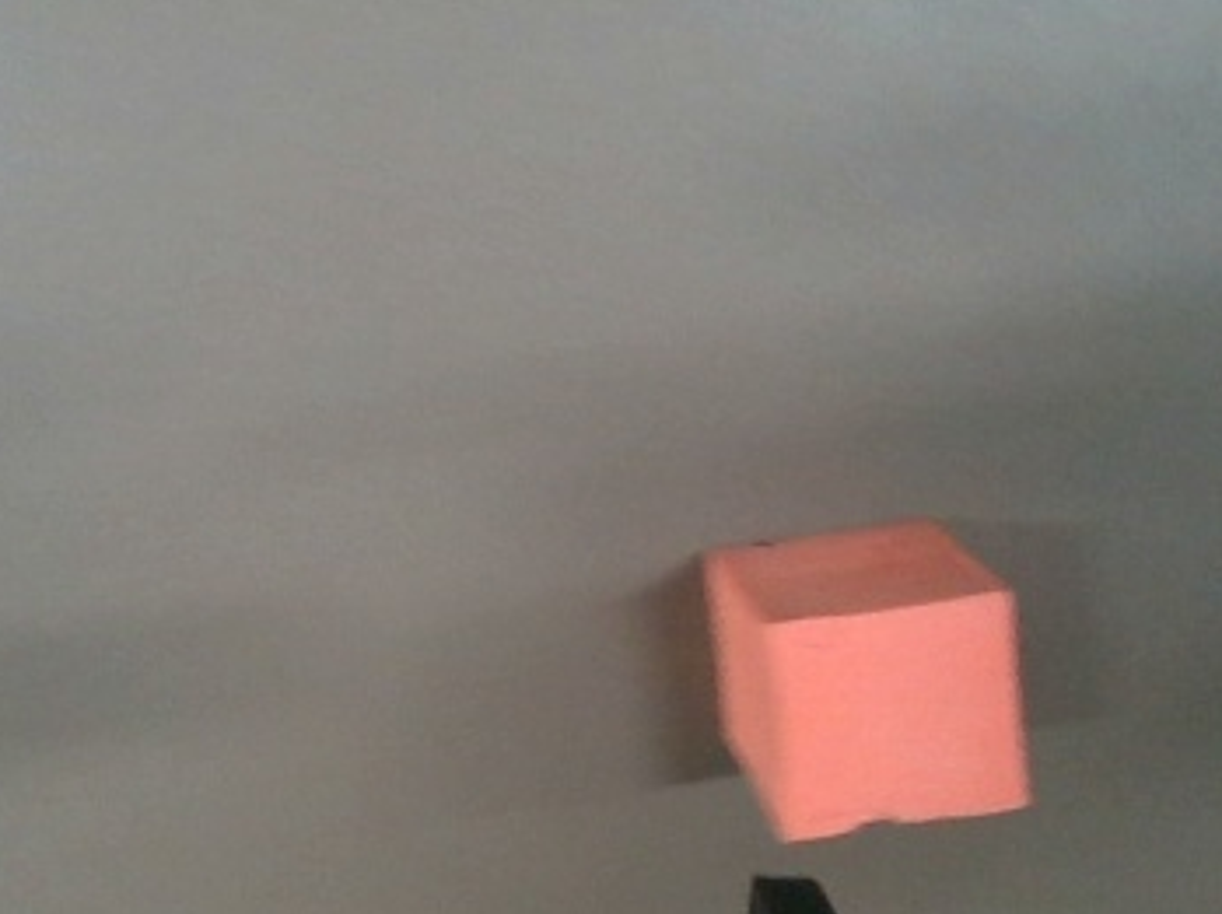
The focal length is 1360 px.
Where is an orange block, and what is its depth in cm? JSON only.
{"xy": [870, 695], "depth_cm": 32.2}
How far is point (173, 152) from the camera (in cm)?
35.0
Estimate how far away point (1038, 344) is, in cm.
36.5
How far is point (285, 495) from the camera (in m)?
0.372
